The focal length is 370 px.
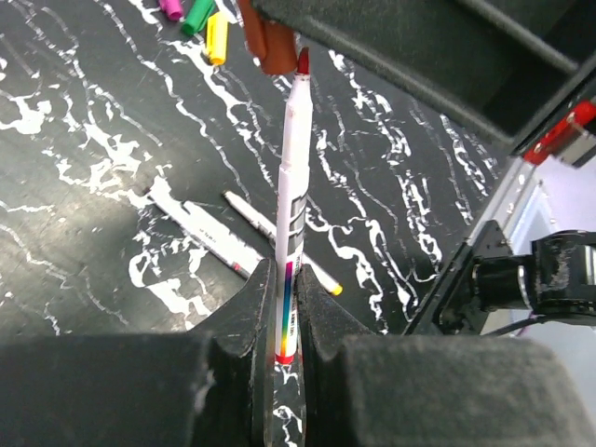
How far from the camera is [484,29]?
91mm

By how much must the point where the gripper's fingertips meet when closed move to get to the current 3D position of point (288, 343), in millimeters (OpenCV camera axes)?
(0, 32, 9)

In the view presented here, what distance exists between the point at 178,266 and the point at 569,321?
36.5cm

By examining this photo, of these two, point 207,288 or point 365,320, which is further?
point 365,320

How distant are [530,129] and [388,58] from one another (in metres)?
0.043

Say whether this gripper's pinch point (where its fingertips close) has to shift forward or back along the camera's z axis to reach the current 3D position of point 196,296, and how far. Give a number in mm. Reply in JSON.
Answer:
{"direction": "forward", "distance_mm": 102}

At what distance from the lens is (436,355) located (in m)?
0.033

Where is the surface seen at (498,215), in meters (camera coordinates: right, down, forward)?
(0.298, -0.015, 0.522)

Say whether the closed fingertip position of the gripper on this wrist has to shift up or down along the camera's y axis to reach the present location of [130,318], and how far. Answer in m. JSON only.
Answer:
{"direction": "down", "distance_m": 0.038}

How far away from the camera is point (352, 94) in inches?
15.05

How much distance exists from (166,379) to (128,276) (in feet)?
0.700

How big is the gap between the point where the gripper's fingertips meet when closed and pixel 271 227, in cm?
13.8

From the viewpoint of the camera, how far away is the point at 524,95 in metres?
0.097

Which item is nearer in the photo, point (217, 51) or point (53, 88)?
point (53, 88)

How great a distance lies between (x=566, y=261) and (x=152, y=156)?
1.252 ft

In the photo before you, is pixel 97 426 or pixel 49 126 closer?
pixel 97 426

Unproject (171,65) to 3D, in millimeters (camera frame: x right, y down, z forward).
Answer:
(-89, -119, 270)

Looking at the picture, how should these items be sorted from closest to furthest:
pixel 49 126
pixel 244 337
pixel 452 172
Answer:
pixel 244 337, pixel 49 126, pixel 452 172

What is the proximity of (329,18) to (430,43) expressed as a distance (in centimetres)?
2.7

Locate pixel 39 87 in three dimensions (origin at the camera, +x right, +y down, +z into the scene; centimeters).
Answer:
(-15.2, -8.4, 21.8)

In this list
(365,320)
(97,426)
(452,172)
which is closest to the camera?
(97,426)

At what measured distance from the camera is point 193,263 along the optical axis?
0.831ft

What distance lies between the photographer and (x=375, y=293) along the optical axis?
0.350m

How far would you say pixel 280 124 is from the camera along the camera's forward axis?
320mm

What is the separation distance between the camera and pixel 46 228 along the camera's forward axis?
0.680ft

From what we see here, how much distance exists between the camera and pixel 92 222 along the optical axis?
0.727 ft

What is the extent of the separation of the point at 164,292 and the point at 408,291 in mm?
249
